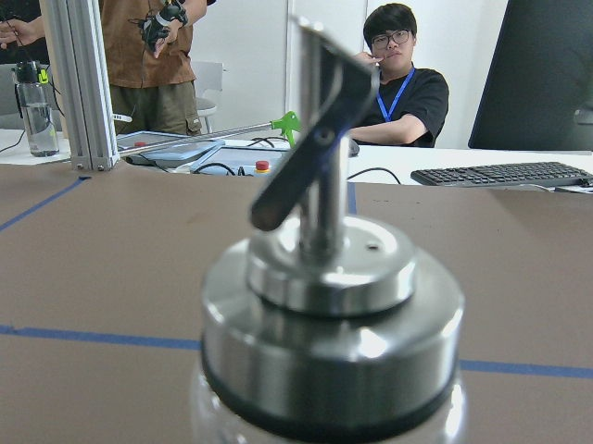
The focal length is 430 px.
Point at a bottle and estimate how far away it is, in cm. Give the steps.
Position in the image: (30, 76)
Edges: (27, 62), (46, 156)
Span in pixels = √((46 - 27)² + (156 - 62)²) = 96 px
Real span ≈ 23.3 cm
Depth = focal length × real span / span in pixels = 430 × 23.3 / 96 = 104.4 cm
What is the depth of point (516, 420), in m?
0.259
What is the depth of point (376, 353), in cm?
6.7
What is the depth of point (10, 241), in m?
0.451
